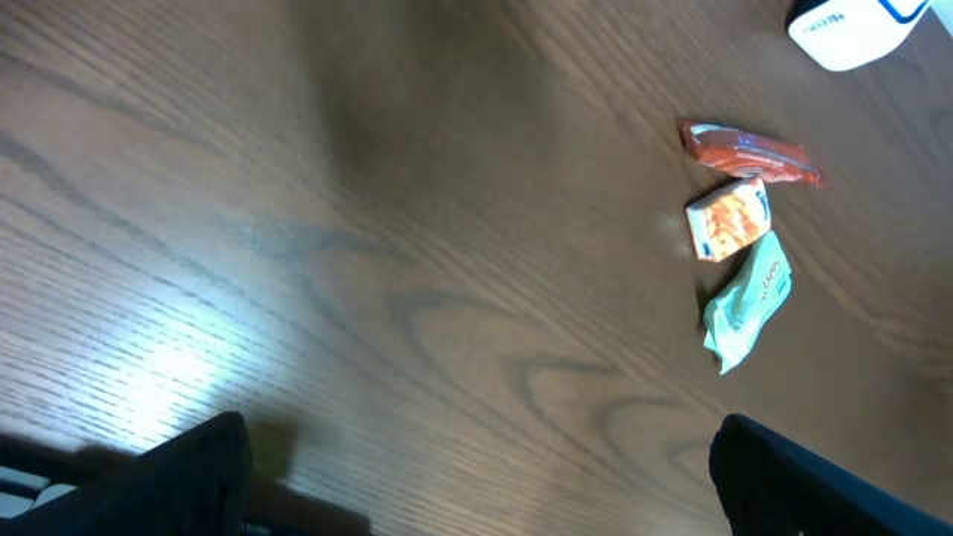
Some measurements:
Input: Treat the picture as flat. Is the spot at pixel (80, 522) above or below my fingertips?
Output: Below
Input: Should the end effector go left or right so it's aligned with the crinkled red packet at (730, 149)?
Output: Right
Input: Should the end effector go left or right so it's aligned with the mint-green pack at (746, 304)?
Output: Right
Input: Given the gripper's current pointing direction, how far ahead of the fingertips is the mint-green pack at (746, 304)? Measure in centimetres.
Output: 32.2cm
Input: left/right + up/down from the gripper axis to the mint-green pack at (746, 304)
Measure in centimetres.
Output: Right: 25.2cm, down: 15.7cm
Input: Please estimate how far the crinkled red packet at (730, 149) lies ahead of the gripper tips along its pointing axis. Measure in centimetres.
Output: 34.4cm
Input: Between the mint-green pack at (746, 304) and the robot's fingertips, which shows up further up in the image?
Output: The mint-green pack at (746, 304)
